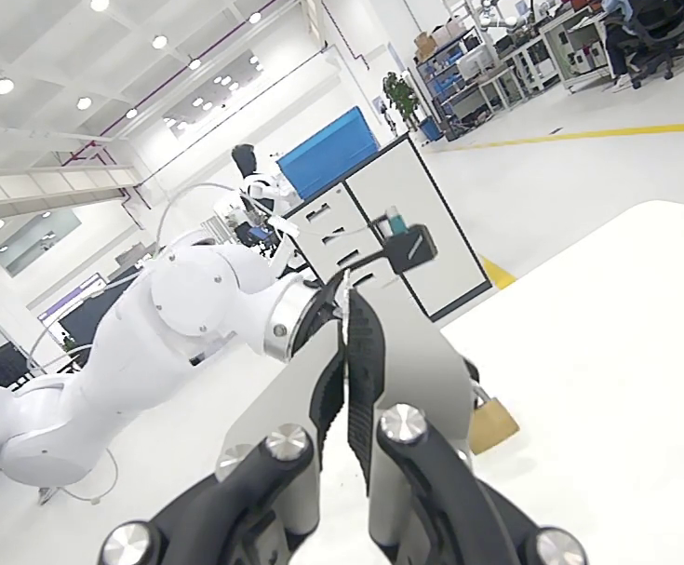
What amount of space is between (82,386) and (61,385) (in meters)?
0.053

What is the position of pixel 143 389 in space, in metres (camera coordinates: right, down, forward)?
(-0.195, 0.103, 0.417)

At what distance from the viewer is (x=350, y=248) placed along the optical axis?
2.173 m

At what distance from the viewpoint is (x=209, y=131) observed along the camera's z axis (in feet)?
21.813

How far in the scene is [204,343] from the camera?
421 millimetres

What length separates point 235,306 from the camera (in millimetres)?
414

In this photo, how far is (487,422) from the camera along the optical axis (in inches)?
16.57

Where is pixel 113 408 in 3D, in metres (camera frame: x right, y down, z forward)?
(-0.234, 0.126, 0.429)

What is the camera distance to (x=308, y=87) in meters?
6.657

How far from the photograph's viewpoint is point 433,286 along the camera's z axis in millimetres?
2219

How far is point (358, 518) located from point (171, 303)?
0.286 meters

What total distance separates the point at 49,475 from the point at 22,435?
0.175 feet

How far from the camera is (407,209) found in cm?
209.7

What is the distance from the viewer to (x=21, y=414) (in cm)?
43.8

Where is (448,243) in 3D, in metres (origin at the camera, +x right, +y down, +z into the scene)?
(0.495, -0.191, 2.170)

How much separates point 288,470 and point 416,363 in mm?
43
